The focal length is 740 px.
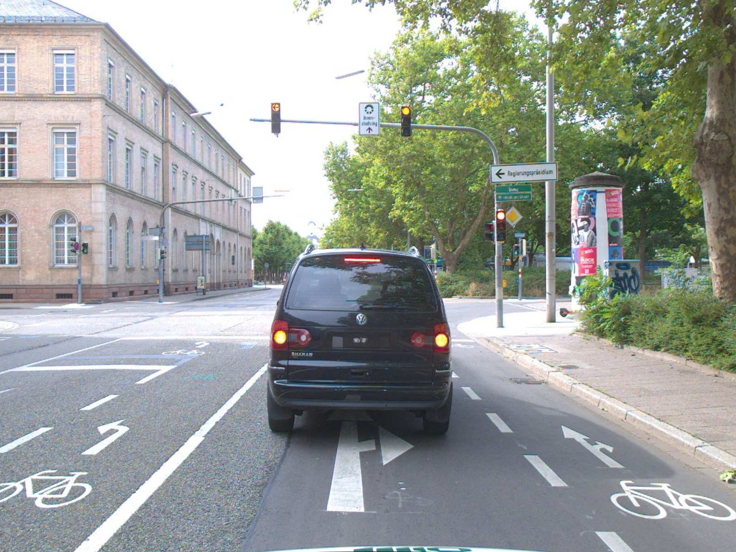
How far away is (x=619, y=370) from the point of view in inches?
434

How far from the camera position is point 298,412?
7109 mm

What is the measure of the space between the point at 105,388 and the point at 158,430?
2923 millimetres

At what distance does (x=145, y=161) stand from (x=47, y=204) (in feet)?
30.9

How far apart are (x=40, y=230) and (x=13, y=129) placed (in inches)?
200

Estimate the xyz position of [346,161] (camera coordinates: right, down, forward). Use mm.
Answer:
(-1890, -9568, 64814)

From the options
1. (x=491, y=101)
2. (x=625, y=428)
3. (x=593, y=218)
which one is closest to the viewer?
(x=625, y=428)

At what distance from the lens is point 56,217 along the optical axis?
125ft

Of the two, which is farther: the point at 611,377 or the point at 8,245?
the point at 8,245

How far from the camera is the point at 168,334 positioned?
61.4ft

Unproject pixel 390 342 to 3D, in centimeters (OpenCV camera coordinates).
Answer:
(19, 55, 643)

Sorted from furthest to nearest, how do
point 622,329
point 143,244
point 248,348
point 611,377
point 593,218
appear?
point 143,244 > point 593,218 > point 248,348 > point 622,329 > point 611,377

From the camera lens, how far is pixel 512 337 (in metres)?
16.8

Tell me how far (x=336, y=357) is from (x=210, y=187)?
61.4 m

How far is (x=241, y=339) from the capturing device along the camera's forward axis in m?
17.0

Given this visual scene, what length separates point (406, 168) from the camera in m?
41.6

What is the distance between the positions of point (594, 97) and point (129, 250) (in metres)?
33.4

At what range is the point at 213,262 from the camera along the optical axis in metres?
67.3

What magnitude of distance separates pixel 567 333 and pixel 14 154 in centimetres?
3593

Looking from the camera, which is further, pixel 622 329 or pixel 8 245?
pixel 8 245

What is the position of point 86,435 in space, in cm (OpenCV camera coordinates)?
(-259, 140, 687)

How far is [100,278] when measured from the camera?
125 ft
